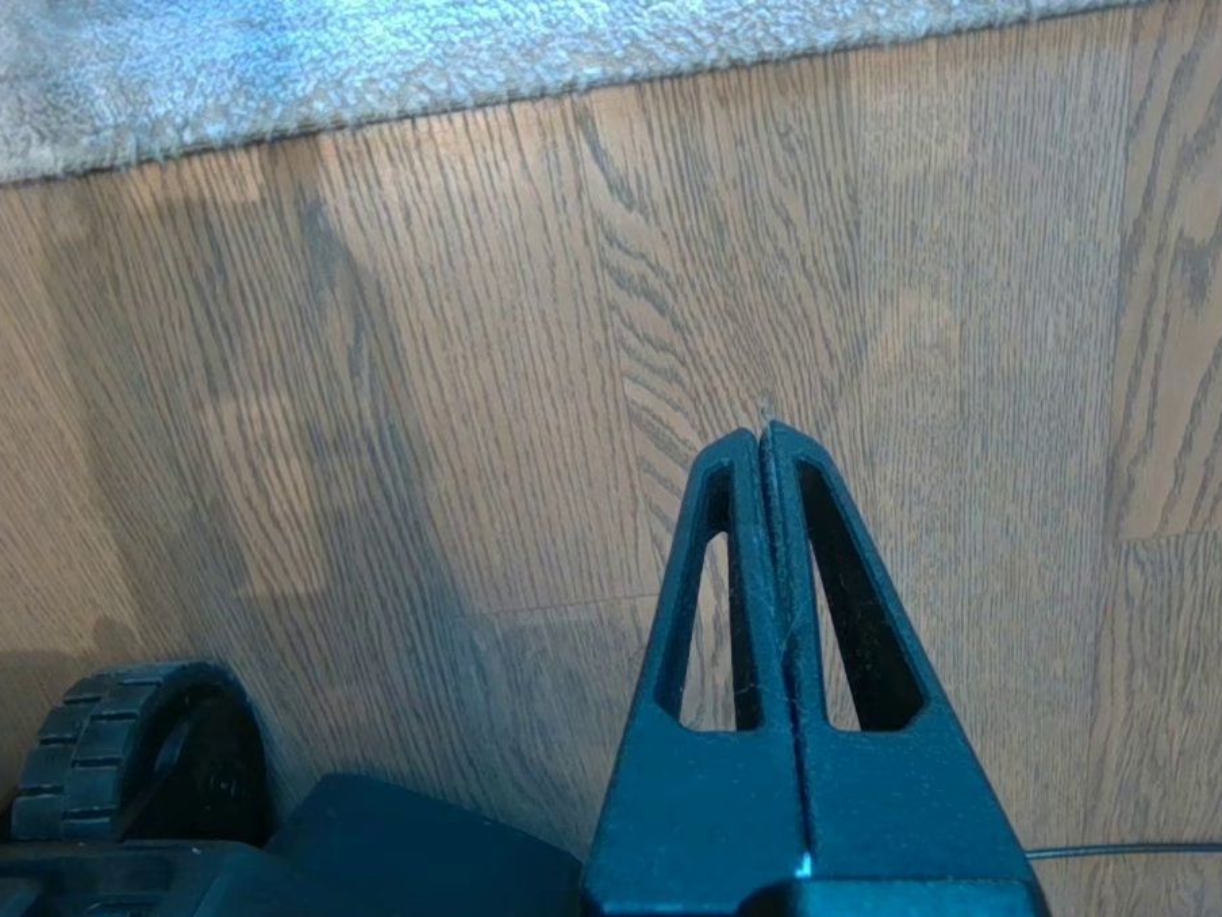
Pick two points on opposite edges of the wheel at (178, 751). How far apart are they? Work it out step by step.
Actual span ~ 12.6 cm
Endpoints: (30, 750), (263, 752)
Apparent span = sqrt((263 - 30)**2 + (752 - 750)**2) = 233 px
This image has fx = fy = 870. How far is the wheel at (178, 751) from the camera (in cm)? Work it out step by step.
Distance = focal length * actual span / apparent span = 870 * 12.6 / 233 = 47.0 cm
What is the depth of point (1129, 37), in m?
0.38
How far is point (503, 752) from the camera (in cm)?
55.7
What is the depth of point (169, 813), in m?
0.45
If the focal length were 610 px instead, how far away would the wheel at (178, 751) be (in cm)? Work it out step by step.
Distance = focal length * actual span / apparent span = 610 * 12.6 / 233 = 33.0 cm
